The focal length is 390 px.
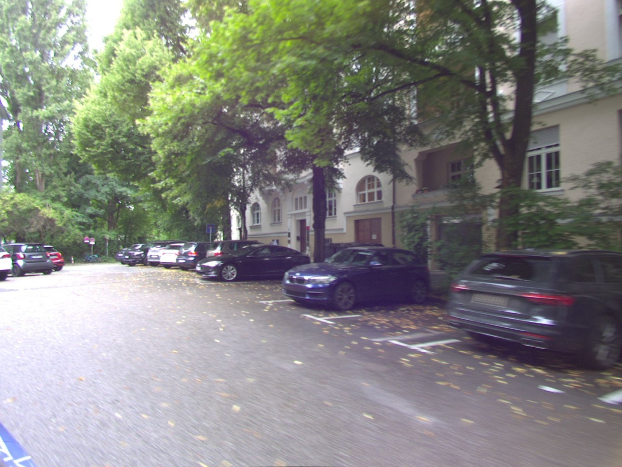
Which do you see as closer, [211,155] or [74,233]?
[211,155]

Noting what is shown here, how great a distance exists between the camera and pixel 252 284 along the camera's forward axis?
1365 centimetres

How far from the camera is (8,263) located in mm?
14817

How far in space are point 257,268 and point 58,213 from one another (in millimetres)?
31776

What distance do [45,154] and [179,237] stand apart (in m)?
18.1

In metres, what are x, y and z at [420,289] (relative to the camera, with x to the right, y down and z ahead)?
(2.84, 1.42, 10.16)

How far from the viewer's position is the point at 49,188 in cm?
3813

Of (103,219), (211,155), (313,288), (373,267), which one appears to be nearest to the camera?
(313,288)

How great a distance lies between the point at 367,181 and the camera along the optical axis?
23677mm

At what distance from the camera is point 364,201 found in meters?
26.1

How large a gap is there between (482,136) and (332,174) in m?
9.92

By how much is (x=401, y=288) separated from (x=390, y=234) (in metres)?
12.1

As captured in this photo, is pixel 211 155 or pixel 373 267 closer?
pixel 373 267

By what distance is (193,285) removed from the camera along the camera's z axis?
13.1m

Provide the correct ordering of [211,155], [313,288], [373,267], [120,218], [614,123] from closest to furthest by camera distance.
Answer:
[313,288] < [373,267] < [211,155] < [614,123] < [120,218]

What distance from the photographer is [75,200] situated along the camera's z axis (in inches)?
1641

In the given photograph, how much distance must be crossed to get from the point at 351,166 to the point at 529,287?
20.4m

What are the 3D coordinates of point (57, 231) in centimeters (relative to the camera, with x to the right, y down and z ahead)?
(-2490, -20, 3734)

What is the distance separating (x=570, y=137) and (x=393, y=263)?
29.1 ft

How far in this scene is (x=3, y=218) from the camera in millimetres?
33133

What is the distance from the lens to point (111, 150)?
21.1 metres

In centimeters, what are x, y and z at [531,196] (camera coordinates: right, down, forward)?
(495, -81, 887)
